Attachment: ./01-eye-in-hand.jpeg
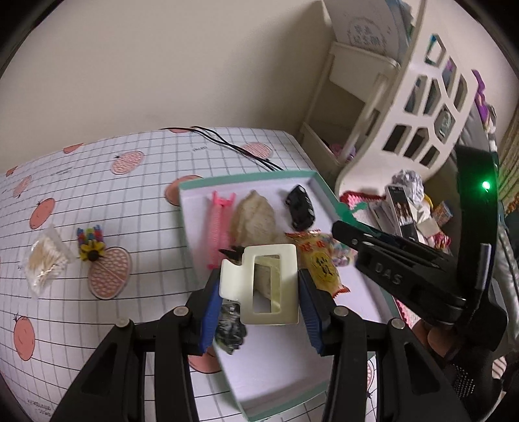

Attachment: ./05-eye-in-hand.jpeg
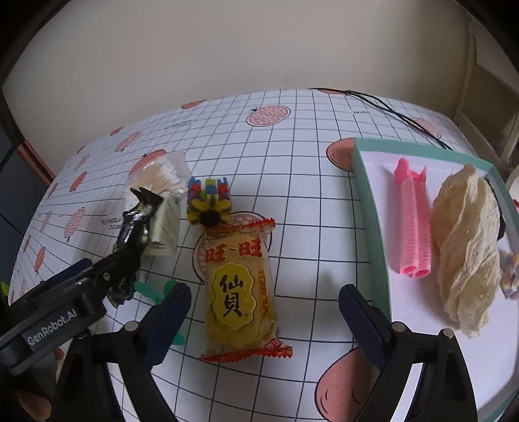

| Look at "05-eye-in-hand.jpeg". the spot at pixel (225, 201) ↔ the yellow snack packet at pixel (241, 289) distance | 7 cm |
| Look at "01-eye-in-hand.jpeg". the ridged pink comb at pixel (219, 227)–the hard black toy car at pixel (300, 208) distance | 12 cm |
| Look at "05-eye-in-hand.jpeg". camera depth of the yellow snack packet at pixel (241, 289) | 11 cm |
